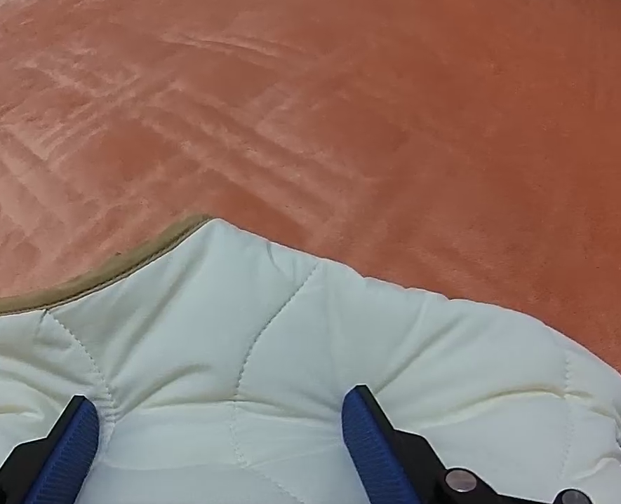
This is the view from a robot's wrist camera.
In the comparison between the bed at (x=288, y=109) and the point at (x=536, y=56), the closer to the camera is the bed at (x=288, y=109).
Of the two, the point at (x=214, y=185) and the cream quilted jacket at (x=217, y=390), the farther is the point at (x=214, y=185).
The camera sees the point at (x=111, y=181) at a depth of 207 mm.
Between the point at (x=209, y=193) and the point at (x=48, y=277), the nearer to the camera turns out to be the point at (x=48, y=277).
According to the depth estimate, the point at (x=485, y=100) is 277 mm from the camera.
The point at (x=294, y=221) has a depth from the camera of 195 mm.
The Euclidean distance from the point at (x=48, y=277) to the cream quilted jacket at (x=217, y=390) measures 108 mm.
